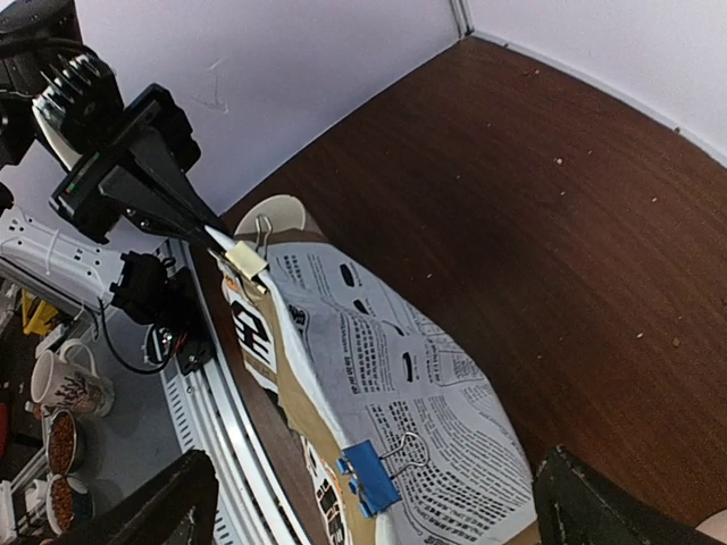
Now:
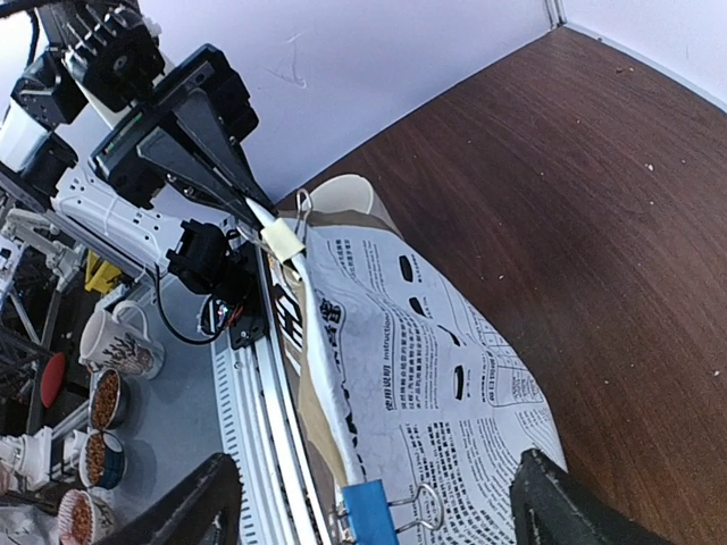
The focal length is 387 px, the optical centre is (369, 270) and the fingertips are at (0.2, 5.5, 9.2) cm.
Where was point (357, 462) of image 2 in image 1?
[345, 432]
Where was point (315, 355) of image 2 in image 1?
[293, 351]
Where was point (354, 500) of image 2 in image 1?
[353, 457]
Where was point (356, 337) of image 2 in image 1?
[319, 335]
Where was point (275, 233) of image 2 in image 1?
[239, 254]
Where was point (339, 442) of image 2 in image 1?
[327, 417]
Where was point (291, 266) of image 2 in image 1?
[257, 281]
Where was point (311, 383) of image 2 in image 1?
[293, 374]
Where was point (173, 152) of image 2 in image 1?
[134, 188]
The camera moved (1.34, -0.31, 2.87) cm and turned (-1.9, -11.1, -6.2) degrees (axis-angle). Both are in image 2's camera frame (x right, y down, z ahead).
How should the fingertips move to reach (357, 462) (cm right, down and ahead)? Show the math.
Match in image 1: (345, 432)
Lens distortion: too large to triangulate
Depth by eye ~ 10.5 cm
Right of the camera ~ -0.3 cm
Down from the camera ~ 5.7 cm
From the fingertips = (right, down, depth) - fingertips = (-0.3, 5.7, 10.5) - (0.2, 5.5, 9.2) = (-0.5, 0.2, 1.3) cm
Is that point where the fingertips would close? maybe
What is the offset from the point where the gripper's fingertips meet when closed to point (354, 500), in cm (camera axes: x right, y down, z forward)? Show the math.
Match in image 1: (353, 457)
Lens distortion: too large to triangulate
Depth by eye ~ 9.4 cm
Right of the camera ~ -0.4 cm
Down from the camera ~ 6.4 cm
From the fingertips = (right, down, depth) - fingertips = (-0.4, 6.4, 9.4) - (0.2, 5.5, 9.2) = (-0.6, 0.9, 0.2) cm
Is that point where the fingertips would close? yes
